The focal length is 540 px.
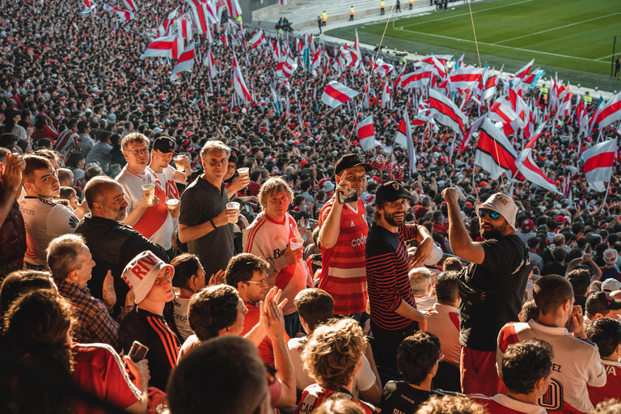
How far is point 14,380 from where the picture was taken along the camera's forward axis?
224 cm

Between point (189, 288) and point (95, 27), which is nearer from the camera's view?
point (189, 288)

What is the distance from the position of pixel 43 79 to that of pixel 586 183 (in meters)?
18.1

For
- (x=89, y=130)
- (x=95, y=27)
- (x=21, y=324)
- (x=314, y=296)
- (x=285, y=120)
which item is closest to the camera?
(x=21, y=324)

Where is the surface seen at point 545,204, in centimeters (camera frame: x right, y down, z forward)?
(629, -5, 1438)

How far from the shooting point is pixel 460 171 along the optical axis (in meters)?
17.7

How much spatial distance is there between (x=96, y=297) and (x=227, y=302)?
1.77 m

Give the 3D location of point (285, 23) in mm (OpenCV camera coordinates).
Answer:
(-2230, -16032, 47000)

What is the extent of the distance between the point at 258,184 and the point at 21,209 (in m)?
5.43

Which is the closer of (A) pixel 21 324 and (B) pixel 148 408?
(A) pixel 21 324

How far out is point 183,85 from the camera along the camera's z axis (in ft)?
77.3

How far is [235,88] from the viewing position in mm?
18859

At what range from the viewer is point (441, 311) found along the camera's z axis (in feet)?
14.9

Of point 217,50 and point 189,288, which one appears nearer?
point 189,288

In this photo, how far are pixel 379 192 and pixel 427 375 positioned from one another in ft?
5.11

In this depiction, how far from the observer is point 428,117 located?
18500 mm

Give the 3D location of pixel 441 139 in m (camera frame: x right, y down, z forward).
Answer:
(5.40, -2.78, 22.08)

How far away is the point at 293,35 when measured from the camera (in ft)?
149

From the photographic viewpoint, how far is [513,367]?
3012 millimetres

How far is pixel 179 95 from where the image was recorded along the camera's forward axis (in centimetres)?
2186

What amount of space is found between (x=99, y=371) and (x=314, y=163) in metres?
11.7

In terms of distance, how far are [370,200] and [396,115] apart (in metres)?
14.7

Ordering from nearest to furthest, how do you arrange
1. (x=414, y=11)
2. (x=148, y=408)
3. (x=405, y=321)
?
(x=148, y=408), (x=405, y=321), (x=414, y=11)
